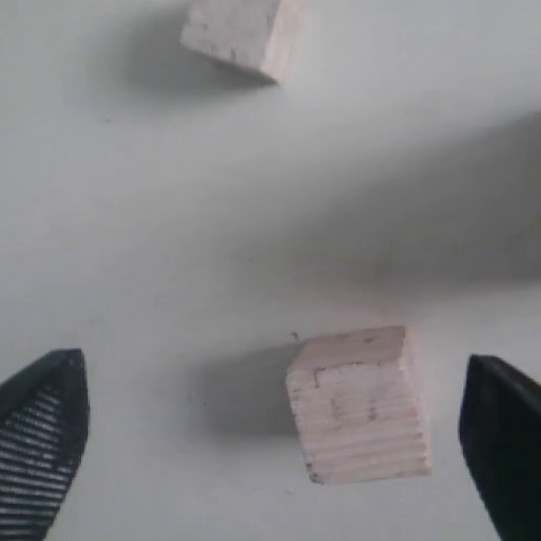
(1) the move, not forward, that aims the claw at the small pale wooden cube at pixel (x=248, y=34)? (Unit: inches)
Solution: 0.5 inches to the left; 2.9 inches up
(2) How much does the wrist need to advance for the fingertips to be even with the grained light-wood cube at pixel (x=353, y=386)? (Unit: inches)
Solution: approx. 3.4 inches
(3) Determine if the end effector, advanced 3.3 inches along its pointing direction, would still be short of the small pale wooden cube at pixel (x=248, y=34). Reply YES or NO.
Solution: YES
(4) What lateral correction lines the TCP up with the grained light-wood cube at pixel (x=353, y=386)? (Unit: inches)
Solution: 1.2 inches to the right
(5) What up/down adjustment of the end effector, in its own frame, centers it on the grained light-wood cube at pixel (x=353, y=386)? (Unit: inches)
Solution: 2.3 inches down
